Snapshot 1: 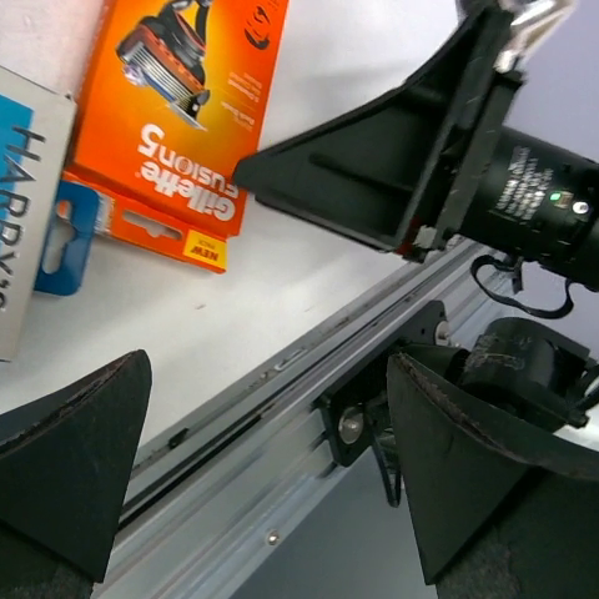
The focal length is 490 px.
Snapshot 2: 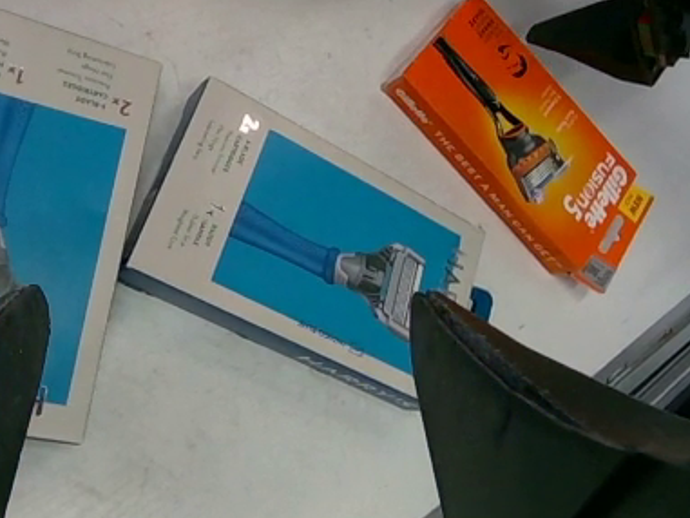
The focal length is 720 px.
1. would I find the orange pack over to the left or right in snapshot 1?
left
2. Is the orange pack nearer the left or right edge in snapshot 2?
right
